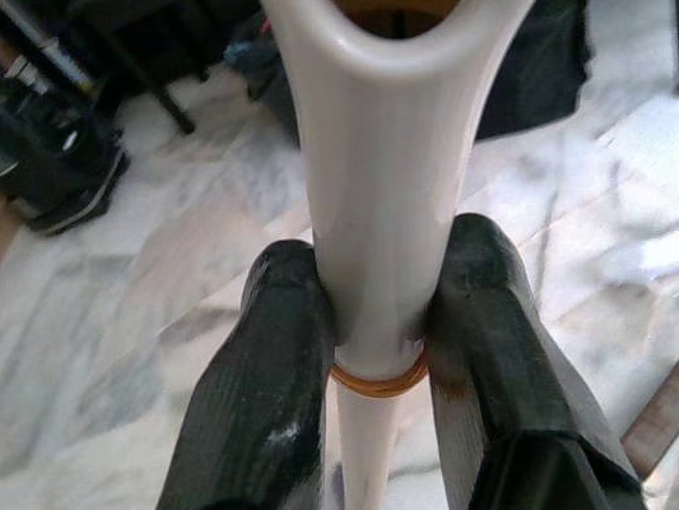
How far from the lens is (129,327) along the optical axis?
109.1cm

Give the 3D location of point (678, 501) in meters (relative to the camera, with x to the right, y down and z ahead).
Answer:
(0.401, 0.292, 0.613)

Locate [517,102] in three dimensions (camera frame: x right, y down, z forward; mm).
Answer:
(320, -273, 909)

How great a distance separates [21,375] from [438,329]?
1296mm

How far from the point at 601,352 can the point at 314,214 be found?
761mm

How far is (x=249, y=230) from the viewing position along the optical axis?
1115 mm

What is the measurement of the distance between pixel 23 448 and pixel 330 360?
116.7cm

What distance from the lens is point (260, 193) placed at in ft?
3.838

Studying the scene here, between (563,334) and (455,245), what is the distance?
2.450 ft

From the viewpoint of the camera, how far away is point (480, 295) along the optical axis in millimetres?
74

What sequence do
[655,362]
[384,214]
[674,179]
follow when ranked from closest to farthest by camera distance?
[384,214]
[655,362]
[674,179]

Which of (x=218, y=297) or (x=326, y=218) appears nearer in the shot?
(x=326, y=218)

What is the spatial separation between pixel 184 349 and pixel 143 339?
11.8 centimetres

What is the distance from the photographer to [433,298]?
85 mm

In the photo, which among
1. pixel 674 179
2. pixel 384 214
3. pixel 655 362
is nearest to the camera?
pixel 384 214

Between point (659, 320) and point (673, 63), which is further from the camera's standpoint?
point (673, 63)

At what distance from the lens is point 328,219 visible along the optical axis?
74mm

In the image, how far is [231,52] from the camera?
3.433 ft

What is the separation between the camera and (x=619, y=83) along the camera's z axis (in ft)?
3.084

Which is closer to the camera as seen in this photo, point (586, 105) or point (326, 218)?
point (326, 218)

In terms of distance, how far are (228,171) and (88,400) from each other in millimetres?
595

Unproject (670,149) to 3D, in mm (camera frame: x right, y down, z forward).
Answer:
(547, -174, 838)

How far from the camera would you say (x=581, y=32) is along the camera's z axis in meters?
0.865
